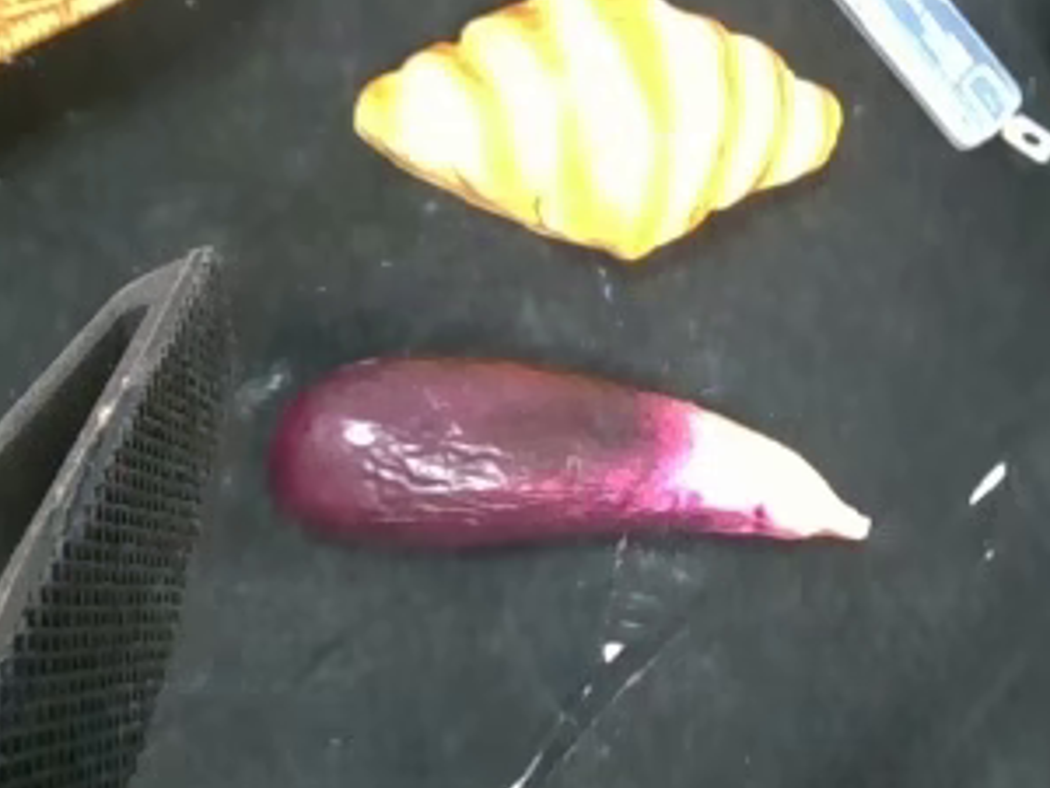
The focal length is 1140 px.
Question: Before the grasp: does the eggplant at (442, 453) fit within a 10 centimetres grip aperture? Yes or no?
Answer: Yes

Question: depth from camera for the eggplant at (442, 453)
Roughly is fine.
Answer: 26 centimetres

